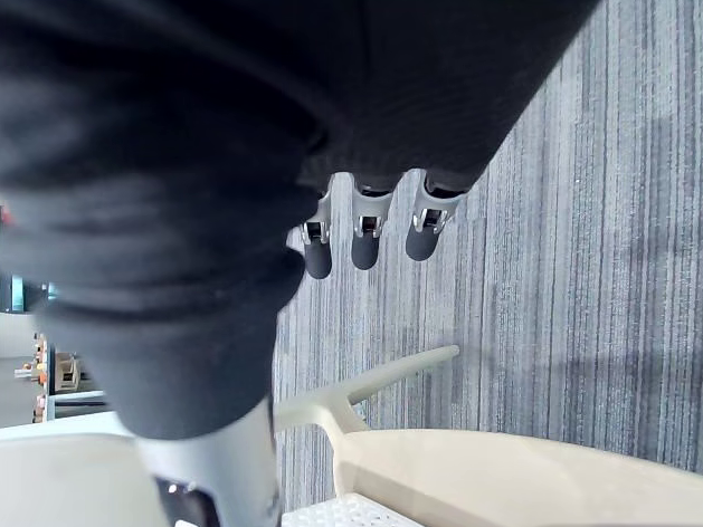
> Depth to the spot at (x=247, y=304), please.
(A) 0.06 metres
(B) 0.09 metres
A
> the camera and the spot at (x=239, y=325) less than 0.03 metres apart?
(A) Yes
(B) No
B
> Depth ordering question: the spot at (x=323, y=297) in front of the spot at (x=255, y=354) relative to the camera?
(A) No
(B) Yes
A
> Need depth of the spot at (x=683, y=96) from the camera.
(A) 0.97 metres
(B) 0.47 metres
B
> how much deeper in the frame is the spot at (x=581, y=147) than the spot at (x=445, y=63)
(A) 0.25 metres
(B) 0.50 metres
B
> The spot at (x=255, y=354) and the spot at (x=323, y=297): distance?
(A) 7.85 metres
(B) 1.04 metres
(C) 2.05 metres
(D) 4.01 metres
B
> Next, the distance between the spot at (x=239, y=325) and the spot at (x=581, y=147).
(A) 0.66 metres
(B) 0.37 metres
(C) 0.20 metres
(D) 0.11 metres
A
